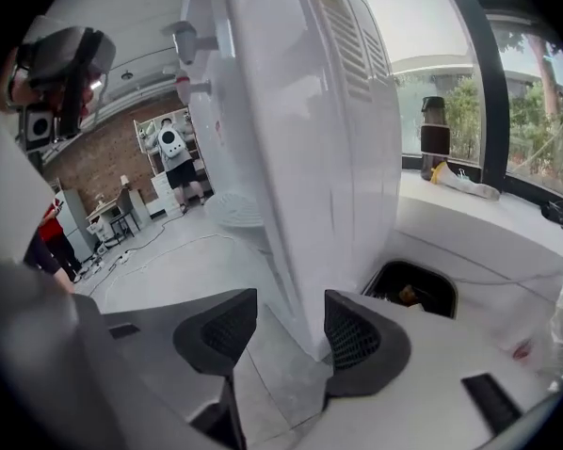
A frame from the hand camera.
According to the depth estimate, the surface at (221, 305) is 0.06 m from the camera.
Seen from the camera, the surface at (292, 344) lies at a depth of 0.35 m.
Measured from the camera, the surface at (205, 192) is 2.42 m away.
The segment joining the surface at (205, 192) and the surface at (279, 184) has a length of 2.77 m.
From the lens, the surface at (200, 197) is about 2.27 m away.
